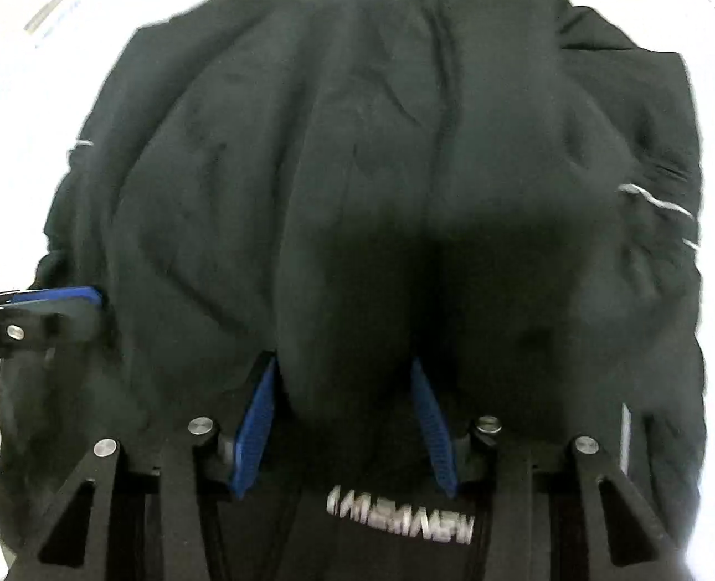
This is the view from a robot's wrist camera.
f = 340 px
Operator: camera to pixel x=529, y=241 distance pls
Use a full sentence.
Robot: The depth of pixel x=529, y=241 is 10.5 cm.
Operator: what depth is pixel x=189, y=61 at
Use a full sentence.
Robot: Looking through the camera, pixel x=189, y=61 is about 15.0 cm away.
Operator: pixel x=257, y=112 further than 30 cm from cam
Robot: nope
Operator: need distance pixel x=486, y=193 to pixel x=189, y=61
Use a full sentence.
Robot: A string stretched from pixel x=486, y=193 to pixel x=189, y=61 would measure 17.8 cm.
